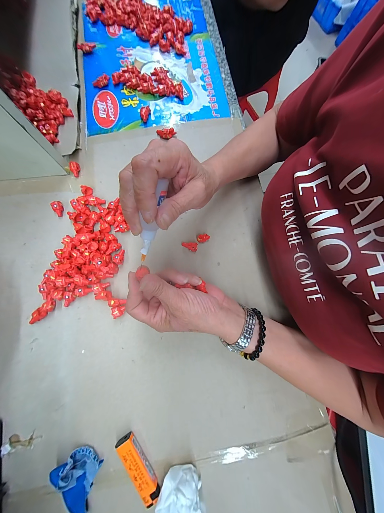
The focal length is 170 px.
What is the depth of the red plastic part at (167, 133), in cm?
34.1
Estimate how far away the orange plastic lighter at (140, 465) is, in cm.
22.5
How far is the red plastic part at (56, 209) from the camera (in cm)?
31.0
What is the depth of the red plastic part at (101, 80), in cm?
36.8
